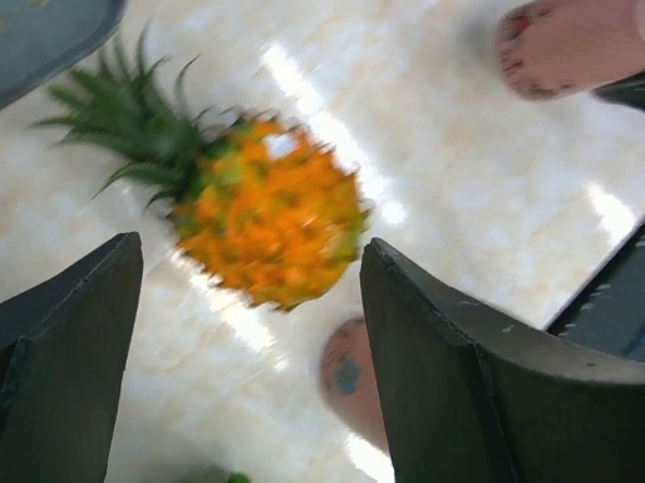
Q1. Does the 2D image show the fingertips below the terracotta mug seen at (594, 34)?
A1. Yes.

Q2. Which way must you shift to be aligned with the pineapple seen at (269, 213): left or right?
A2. Right.

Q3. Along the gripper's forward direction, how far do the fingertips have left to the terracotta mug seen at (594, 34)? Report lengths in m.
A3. 0.182 m.

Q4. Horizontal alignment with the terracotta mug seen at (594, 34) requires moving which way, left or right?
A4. Right.

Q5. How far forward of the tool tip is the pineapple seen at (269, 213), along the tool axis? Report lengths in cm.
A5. 8.0 cm.

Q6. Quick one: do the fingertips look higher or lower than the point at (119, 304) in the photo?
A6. Higher.

